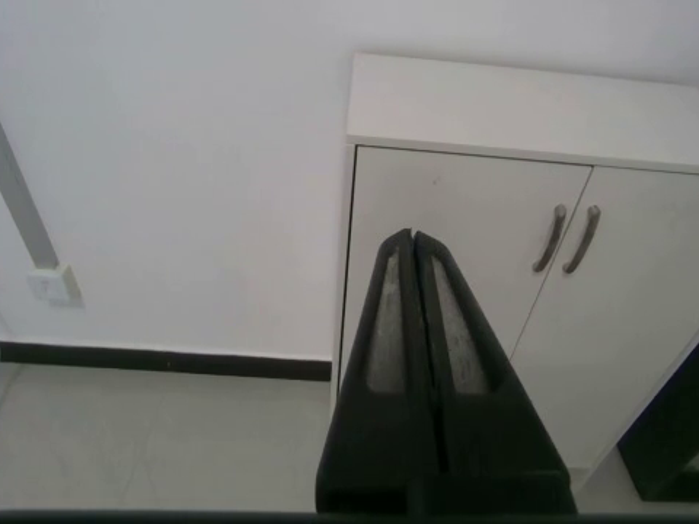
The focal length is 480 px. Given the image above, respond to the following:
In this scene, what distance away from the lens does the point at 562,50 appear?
679mm

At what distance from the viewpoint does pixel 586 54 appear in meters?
0.681

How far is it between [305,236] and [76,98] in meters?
0.418

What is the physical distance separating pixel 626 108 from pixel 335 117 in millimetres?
406

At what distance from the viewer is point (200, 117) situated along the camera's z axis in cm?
76.0

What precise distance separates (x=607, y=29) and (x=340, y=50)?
382 mm

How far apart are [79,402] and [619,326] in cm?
111.4

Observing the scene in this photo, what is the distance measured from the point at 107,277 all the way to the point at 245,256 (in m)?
0.293

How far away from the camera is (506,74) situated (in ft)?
2.134

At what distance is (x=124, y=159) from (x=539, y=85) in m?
0.657

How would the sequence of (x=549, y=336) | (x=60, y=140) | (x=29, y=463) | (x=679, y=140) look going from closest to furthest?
(x=679, y=140) < (x=549, y=336) < (x=60, y=140) < (x=29, y=463)

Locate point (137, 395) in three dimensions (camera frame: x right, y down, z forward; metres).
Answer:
(-0.489, 0.308, 1.121)

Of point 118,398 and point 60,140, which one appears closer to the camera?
point 60,140

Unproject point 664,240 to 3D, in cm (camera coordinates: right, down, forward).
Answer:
(37.0, -2.5, 54.0)

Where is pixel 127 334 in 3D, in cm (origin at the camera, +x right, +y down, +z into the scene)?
(-50.0, 16.3, 109.7)

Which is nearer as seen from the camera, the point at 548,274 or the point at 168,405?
the point at 548,274

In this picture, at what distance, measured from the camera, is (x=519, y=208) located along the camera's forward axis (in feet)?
1.684

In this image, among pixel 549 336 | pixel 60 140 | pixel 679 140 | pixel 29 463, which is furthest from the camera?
pixel 29 463

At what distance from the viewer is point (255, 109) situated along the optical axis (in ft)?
2.461

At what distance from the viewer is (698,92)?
67.2 centimetres

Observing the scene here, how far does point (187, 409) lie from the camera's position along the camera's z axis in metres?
1.103

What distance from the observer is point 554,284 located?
58.7 centimetres
